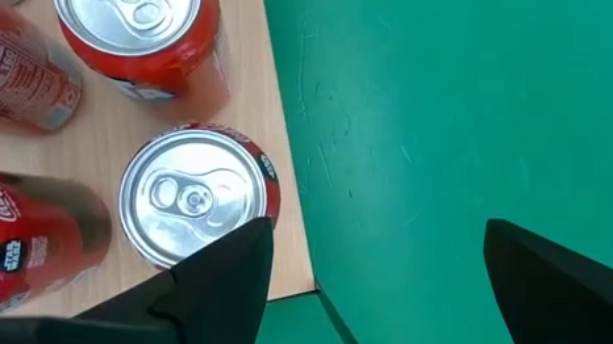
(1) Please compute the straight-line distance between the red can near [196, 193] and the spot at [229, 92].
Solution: 142mm
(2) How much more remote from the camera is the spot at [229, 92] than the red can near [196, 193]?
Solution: 128mm
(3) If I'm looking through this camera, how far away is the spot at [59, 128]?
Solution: 279mm
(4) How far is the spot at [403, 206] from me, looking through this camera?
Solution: 338mm
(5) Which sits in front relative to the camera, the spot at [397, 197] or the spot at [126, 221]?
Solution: the spot at [126, 221]
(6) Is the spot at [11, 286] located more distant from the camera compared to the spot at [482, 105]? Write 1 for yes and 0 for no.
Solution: 0
